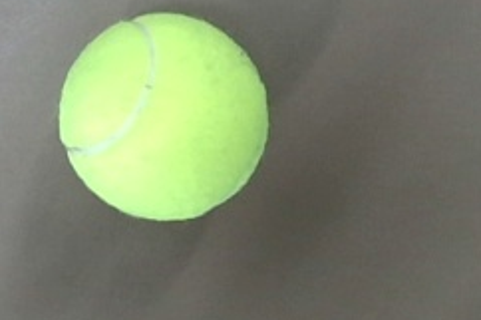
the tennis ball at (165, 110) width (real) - 63mm
